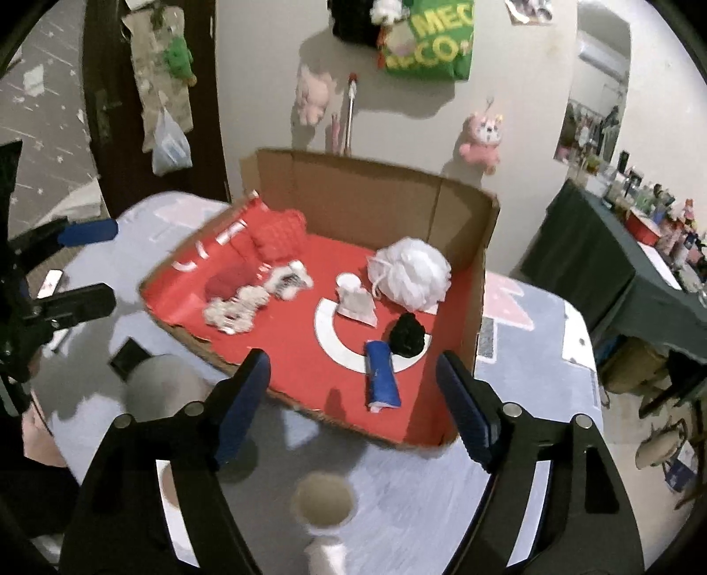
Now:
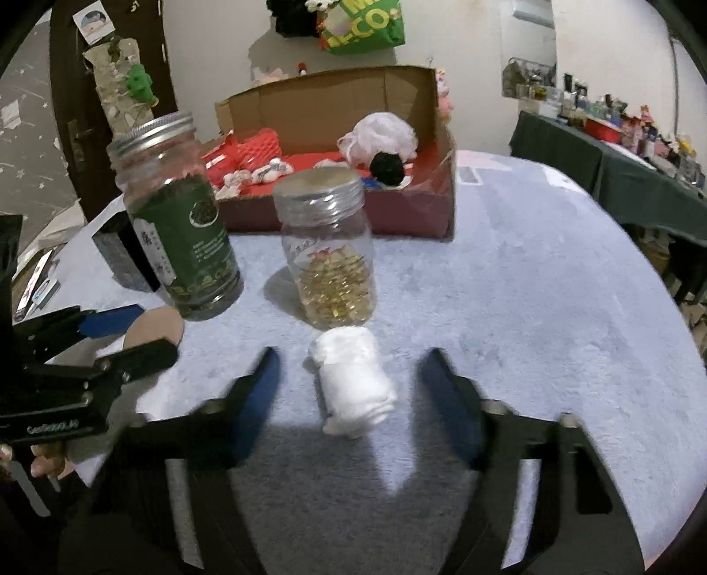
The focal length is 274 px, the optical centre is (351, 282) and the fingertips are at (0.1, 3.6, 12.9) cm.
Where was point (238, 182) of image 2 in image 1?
[253, 308]
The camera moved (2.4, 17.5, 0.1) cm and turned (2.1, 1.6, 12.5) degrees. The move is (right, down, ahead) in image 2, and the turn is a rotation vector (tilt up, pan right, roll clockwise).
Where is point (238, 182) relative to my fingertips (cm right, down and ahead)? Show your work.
Match in image 1: (253, 308)
Lens distortion: too large to triangulate
Depth by eye ≈ 28.1 cm
Right of the camera ≈ -13.1 cm
Down from the camera ≈ -11.6 cm
Offset = (right, down, depth) - fingertips = (-13.1, -11.6, 28.1) - (0.1, 3.6, 12.9) = (-13.2, -15.2, 15.2) cm
Between the fingers? no
